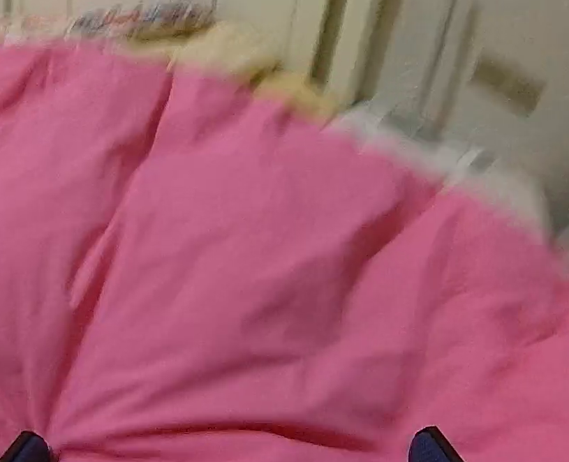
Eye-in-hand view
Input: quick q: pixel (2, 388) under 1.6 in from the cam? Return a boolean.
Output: false
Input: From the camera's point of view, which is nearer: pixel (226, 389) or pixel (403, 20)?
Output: pixel (226, 389)
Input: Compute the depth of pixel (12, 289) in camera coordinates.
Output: around 4.3 in
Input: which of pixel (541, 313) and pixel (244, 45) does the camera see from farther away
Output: pixel (244, 45)
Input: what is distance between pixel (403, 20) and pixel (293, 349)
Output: around 42.3 in
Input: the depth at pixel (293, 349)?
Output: around 4.5 in
